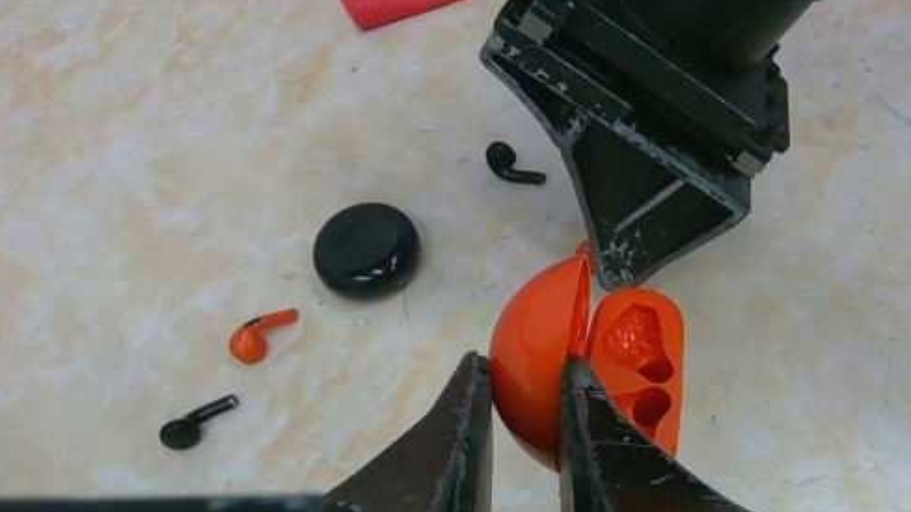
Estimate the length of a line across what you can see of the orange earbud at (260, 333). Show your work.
Physical size ≈ 2.9 cm
Endpoints: (236, 358), (283, 311)
Size in the image = √((283 − 236)² + (358 − 311)²) = 66 px
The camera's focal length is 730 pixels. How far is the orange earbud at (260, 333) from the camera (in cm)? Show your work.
Depth = focal length × physical size ÷ size in the image = 730 × 2.9 ÷ 66 = 32.1 cm
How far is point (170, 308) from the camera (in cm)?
34.4
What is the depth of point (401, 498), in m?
0.081
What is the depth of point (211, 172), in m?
0.388
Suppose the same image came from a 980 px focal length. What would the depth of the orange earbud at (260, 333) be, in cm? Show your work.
Depth = focal length × physical size ÷ size in the image = 980 × 2.9 ÷ 66 = 43.1 cm
